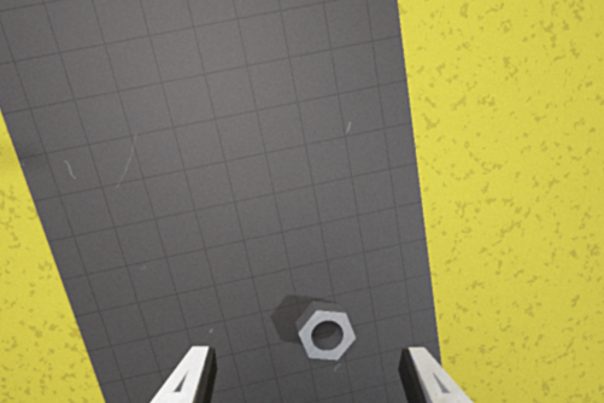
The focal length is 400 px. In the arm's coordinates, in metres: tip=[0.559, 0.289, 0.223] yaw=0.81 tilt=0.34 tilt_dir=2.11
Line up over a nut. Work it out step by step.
Nut: pixel (330, 343)
Spot straight below the gripper: (275, 245)
Error right in the image ≈ 0.036 m
Error up in the image ≈ -0.065 m
Image right, in the arm's axes = (cos(yaw), sin(yaw)) = (cos(0.81), sin(0.81)) = (0.689, 0.724)
Image up, in the arm's axes = (-sin(yaw), cos(yaw)) = (-0.724, 0.689)
Move = error right · image right + error up · image up = 0.036 · (0.689, 0.724) + (-0.065) · (-0.724, 0.689) = (0.072, -0.019) m
Goal = tip + move = (0.559, 0.289) + (0.072, -0.019) = (0.631, 0.270) m
Distance to move = √(0.072² + (-0.019)²) = 0.074 m
Lined up to begin with (within 0.02 m)? 0.074 ≥ 0.02, so no
